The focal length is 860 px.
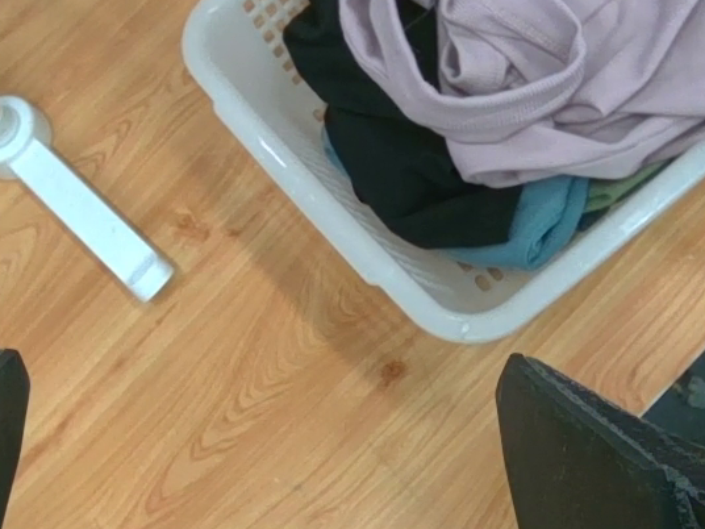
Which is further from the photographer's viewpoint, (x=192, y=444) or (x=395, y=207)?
(x=192, y=444)

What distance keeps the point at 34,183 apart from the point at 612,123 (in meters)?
0.388

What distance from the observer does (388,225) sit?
0.459 metres

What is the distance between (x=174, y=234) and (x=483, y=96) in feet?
0.847

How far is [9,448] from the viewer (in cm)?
13.5

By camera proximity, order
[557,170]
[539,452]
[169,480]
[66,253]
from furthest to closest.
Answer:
[66,253]
[169,480]
[557,170]
[539,452]

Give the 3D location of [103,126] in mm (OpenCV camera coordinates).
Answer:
(-184, -101, 613)

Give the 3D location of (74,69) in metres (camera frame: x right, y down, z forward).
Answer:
(-0.214, -0.149, 0.635)

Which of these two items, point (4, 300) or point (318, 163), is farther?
point (4, 300)

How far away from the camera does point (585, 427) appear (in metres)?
0.112

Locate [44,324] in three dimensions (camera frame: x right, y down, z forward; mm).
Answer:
(-215, 42, 574)

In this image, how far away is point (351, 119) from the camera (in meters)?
0.470

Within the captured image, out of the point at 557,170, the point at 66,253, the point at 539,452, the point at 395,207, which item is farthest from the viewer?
the point at 66,253

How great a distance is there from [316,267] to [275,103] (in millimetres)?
106

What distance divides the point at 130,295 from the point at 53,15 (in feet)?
0.828

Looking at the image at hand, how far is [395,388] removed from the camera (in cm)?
51.0

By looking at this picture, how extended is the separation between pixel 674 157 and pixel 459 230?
4.17 inches

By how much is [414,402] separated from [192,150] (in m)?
0.233

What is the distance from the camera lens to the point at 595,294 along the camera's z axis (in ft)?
1.654

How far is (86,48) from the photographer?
639 millimetres

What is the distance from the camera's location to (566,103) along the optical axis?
40.8 cm

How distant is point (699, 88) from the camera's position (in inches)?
15.48
